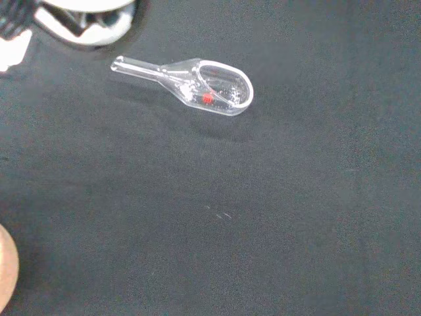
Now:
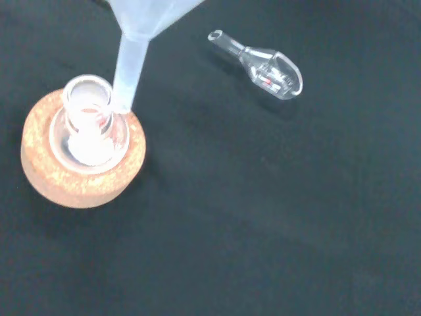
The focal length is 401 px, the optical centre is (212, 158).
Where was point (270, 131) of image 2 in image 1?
[217, 164]
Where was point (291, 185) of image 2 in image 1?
[255, 232]
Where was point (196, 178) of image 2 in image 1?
[108, 261]
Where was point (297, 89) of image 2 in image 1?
[248, 97]
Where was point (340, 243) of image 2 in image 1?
[343, 300]
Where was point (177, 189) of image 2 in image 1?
[79, 285]
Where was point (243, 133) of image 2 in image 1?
[176, 178]
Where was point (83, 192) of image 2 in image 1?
out of view
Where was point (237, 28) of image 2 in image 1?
[160, 41]
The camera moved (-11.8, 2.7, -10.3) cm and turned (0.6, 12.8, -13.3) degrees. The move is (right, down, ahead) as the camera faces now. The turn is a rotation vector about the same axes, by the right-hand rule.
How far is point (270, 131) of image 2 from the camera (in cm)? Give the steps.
Match in image 1: (217, 164)
Lens distortion: small
Without the rotation = (217, 164) rotated by (-0.6, -12.8, 13.3) degrees = (125, 159)
Parallax in x = 125 - 270 = -145 px
Pixels from centre = 125 - 212 = -87 px
Depth = (focal length * move right - pixels from centre * move ahead) / parallax = (401 * (-11.8) - (-87) * (-10.3)) / (-145) = (-4731.8 - 896.1) / (-145) = -5627.9 / (-145) = 38.8 cm
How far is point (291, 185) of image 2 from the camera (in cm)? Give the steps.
Match in image 1: (255, 232)
Lens distortion: small
Without the rotation = (255, 232) rotated by (-0.6, -12.8, 13.3) degrees = (147, 234)
Parallax in x = 147 - 291 = -144 px
Pixels from centre = 147 - 212 = -65 px
Depth = (focal length * move right - pixels from centre * move ahead) / parallax = (401 * (-11.8) - (-65) * (-10.3)) / (-144) = (-4731.8 - 669.5) / (-144) = -5401.3 / (-144) = 37.5 cm
